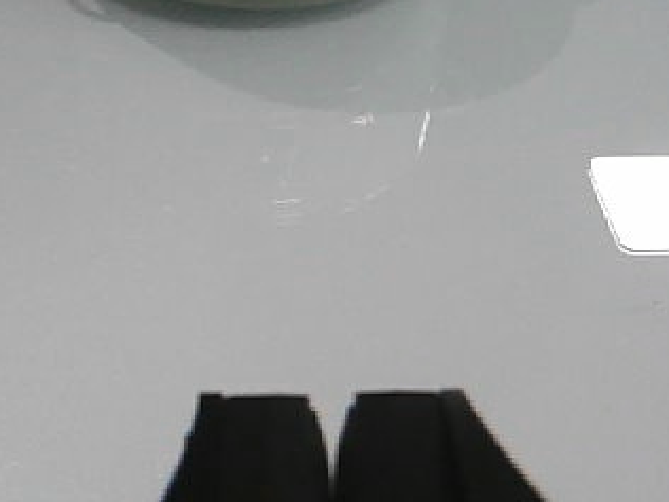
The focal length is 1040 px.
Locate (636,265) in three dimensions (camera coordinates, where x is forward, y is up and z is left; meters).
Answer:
(0.455, -0.006, -0.130)

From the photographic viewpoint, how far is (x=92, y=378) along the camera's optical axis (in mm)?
391

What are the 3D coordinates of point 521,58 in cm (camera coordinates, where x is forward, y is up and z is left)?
(58.0, 10.8, -10.5)

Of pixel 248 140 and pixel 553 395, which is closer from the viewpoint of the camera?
pixel 553 395

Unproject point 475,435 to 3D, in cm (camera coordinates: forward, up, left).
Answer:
(11.0, -1.9, -1.5)

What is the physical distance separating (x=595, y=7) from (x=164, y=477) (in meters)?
0.409

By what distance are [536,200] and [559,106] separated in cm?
8.2

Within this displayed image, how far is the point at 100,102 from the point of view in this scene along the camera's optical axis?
1.729ft

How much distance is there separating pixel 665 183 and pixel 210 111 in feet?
0.741

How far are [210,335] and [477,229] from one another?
5.23 inches

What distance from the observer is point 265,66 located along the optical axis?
55.9cm

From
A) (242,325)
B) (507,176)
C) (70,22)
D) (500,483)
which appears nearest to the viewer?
(500,483)

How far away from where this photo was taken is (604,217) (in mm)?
478

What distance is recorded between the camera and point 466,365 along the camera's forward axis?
406 millimetres

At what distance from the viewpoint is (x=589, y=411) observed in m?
0.394

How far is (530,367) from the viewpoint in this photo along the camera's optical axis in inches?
16.05

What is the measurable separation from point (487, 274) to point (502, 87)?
0.490 ft

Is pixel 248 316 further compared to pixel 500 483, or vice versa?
pixel 248 316

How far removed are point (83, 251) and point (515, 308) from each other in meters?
0.182

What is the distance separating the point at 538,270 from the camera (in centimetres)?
44.8

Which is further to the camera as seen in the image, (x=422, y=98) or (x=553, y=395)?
(x=422, y=98)

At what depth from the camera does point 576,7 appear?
625mm

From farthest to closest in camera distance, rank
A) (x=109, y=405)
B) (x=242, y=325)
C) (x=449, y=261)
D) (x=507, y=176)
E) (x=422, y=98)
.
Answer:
(x=422, y=98) > (x=507, y=176) > (x=449, y=261) > (x=242, y=325) > (x=109, y=405)
